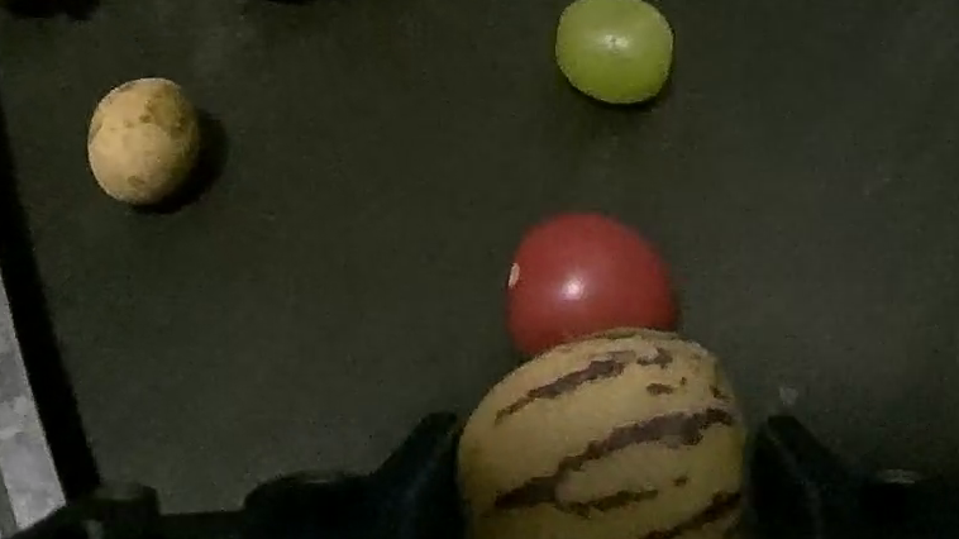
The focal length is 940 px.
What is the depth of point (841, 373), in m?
0.193
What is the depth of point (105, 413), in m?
0.171
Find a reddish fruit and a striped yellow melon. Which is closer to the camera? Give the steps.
Reddish fruit: pixel (583, 271), depth ≈ 16.9 cm
Striped yellow melon: pixel (604, 494), depth ≈ 12.4 cm
Comparison: 12.4 < 16.9
Answer: striped yellow melon
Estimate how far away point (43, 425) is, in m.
0.153
